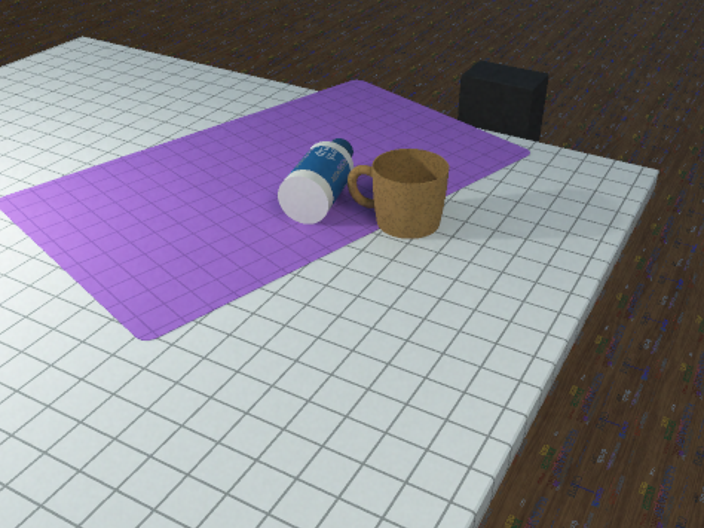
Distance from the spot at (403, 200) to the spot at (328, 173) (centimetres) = 9.3
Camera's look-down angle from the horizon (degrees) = 35
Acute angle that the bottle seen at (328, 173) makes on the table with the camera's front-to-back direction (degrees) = 18
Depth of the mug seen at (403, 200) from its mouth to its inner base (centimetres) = 6.4
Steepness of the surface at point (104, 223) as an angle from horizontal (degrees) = 0
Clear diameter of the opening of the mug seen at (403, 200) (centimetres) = 7.5
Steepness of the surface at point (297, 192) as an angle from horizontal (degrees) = 90
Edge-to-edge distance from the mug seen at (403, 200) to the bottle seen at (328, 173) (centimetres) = 1.0
